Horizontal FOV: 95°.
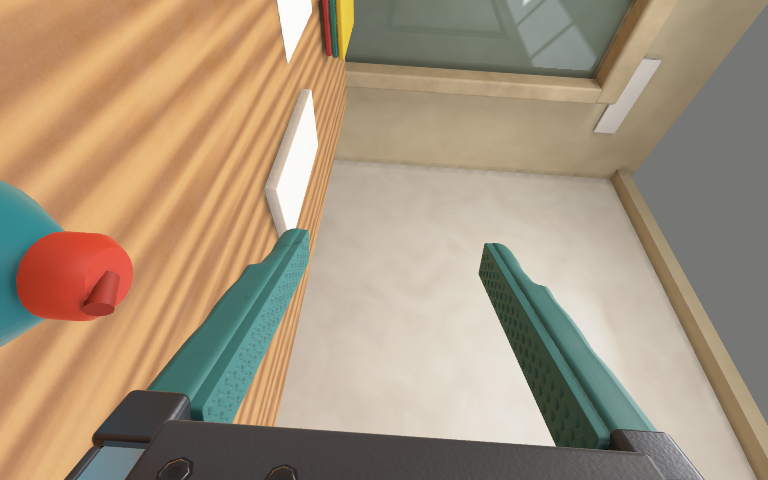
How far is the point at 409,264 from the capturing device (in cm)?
265.7

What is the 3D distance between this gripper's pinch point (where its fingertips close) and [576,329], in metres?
0.08

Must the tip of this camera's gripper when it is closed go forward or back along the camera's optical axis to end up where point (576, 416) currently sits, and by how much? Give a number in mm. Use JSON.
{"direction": "back", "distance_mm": 87}

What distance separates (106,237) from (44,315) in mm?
27

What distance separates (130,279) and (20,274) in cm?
2.7

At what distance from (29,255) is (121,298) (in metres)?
0.03

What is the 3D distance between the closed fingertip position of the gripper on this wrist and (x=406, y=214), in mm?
2811

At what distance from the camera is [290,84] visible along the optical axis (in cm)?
89.0

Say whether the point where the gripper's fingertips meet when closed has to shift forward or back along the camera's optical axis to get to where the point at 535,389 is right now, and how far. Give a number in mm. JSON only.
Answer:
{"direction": "back", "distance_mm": 67}

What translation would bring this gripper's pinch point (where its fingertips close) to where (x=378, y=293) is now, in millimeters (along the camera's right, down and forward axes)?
(-44, 370, 2328)

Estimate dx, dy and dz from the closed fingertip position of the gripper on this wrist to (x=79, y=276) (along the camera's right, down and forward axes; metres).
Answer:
(-0.094, 0.005, -0.064)

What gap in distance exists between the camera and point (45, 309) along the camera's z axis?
10.3cm

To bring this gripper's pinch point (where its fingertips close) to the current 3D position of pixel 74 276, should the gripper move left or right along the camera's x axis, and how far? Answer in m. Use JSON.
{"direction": "left", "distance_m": 0.095}

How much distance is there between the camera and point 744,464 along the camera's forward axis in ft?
6.38

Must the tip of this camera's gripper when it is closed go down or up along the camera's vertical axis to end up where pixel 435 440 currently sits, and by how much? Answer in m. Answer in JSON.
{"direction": "down", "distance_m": 0.027}

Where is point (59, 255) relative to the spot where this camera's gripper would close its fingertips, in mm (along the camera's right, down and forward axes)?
(-99, -1, -66)

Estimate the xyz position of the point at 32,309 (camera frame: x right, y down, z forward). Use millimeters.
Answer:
(-103, 20, 104)

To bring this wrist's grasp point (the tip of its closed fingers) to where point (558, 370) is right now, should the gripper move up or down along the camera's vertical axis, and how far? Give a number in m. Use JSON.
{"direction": "down", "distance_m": 0.028}

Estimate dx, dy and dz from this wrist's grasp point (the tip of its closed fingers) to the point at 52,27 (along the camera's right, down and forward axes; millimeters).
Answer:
(-255, -166, 100)

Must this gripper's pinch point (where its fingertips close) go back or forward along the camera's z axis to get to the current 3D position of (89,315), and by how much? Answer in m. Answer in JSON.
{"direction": "back", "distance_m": 0.058}
